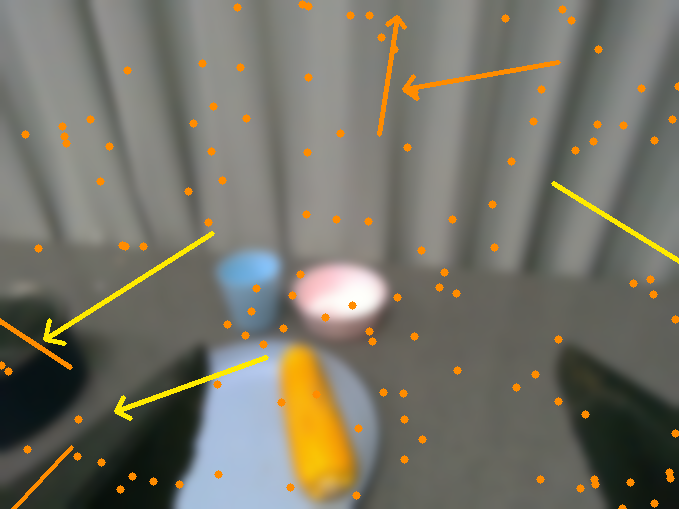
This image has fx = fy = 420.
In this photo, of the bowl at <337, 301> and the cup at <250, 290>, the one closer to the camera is the cup.
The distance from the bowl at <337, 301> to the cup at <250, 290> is fourteen centimetres.
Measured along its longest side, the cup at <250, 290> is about ten centimetres.
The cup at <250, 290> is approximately seven centimetres in width.
